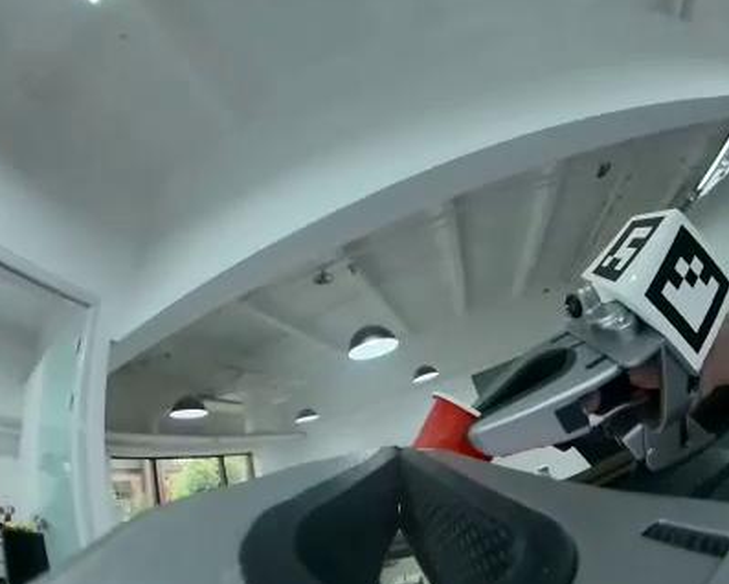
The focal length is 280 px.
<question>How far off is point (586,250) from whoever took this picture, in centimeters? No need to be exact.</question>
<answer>It's roughly 448 centimeters from the lens.</answer>
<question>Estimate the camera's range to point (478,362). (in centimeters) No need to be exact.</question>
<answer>It's about 581 centimeters away.</answer>
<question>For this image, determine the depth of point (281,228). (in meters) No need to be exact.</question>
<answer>1.18 meters or so.</answer>
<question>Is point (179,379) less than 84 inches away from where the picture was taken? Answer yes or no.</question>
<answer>no</answer>
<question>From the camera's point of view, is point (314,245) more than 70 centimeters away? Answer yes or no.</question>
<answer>yes</answer>
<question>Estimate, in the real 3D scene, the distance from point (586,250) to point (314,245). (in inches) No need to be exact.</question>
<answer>Roughly 222 inches.</answer>
